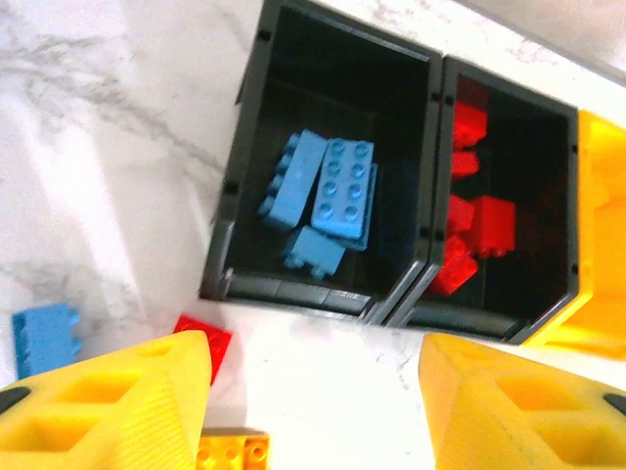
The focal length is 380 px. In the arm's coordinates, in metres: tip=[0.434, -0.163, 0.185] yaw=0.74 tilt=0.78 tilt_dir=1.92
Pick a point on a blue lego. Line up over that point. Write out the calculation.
Blue lego: pixel (281, 210)
Spot straight below the gripper: (224, 323)
Error right in the picture ≈ 0.027 m
Error up in the picture ≈ 0.071 m
Picture right, in the arm's axes = (cos(yaw), sin(yaw)) = (cos(0.74), sin(0.74)) = (0.738, 0.674)
Picture up, in the arm's axes = (-sin(yaw), cos(yaw)) = (-0.674, 0.738)
Move = error right × picture right + error up × picture up = 0.027 × (0.738, 0.674) + 0.071 × (-0.674, 0.738) = (-0.028, 0.071) m
Goal = tip + move = (0.434, -0.163) + (-0.028, 0.071) = (0.406, -0.092) m
Length of the move = √((-0.028)² + 0.071²) = 0.076 m
Already lined up (within 0.02 m)? 0.076 ≥ 0.02, so no
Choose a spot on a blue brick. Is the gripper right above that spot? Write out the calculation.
Blue brick: pixel (339, 205)
Spot straight below the gripper: (224, 323)
Error right in the picture ≈ 0.062 m
Error up in the picture ≈ 0.075 m
Picture right, in the arm's axes = (cos(yaw), sin(yaw)) = (cos(0.74), sin(0.74)) = (0.738, 0.674)
Picture up, in the arm's axes = (-sin(yaw), cos(yaw)) = (-0.674, 0.738)
Move = error right × picture right + error up × picture up = 0.062 × (0.738, 0.674) + 0.075 × (-0.674, 0.738) = (-0.005, 0.097) m
Goal = tip + move = (0.434, -0.163) + (-0.005, 0.097) = (0.429, -0.066) m
Length of the move = √((-0.005)² + 0.097²) = 0.097 m
Lined up (within 0.02 m)? 0.097 ≥ 0.02, so no
